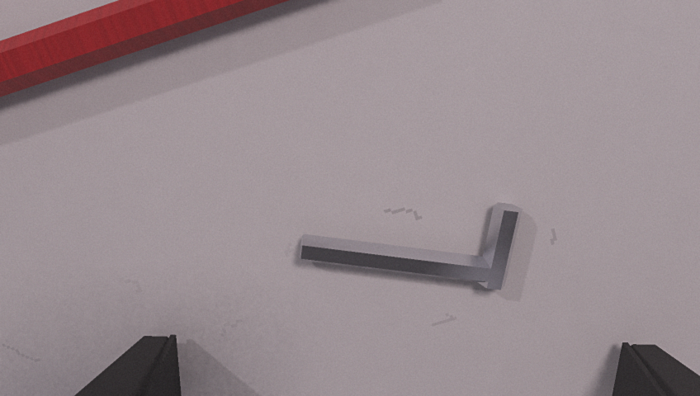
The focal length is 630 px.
| nearest to cam (the pencil at (108, 36)|the spot at pixel (628, 322)) | the pencil at (108, 36) |
| nearest to cam (the spot at pixel (153, 26)|the spot at pixel (263, 360)) | the spot at pixel (153, 26) |
| point-to-point distance the hex key at (426, 259)–the pencil at (108, 36) | 0.060 metres |
| viewer distance to the hex key at (426, 259) | 0.106 metres |
| camera depth of the spot at pixel (636, 261) | 0.111 metres |
